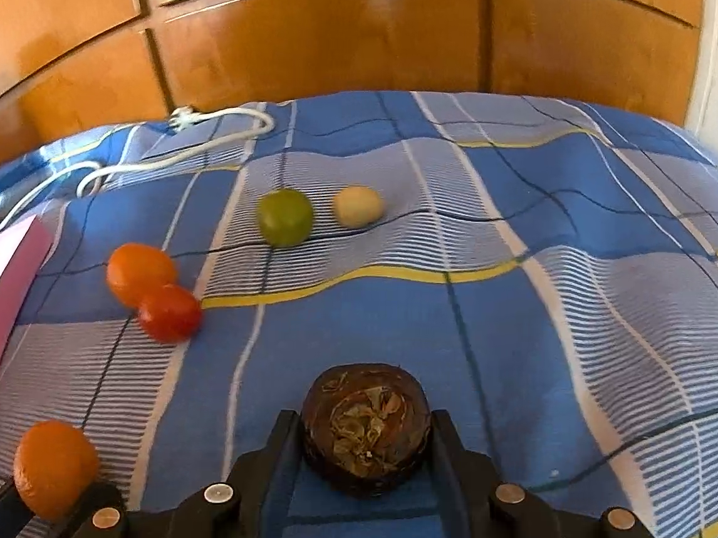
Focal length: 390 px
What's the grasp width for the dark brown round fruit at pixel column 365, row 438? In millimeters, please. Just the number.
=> 37
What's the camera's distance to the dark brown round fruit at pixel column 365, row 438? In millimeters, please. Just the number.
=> 104
